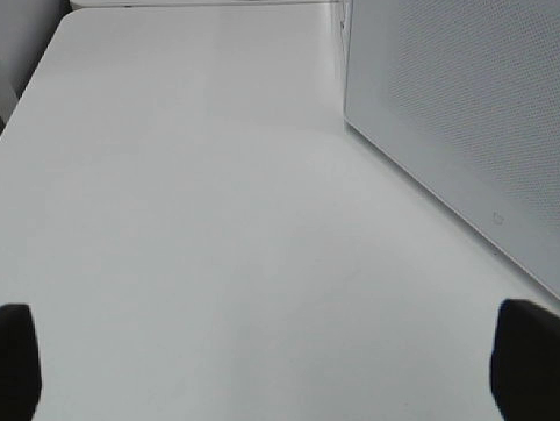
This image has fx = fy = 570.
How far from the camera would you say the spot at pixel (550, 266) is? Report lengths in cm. It's about 38.8 cm away.
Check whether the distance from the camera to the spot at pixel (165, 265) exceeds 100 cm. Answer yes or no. no
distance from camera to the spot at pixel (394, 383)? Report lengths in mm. Approximately 364 mm.
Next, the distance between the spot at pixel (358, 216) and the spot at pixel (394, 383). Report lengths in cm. The distance is about 13.6 cm.
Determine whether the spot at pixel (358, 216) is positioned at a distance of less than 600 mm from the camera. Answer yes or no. yes
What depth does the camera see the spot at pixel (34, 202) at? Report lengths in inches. I'd estimate 18.9 in.
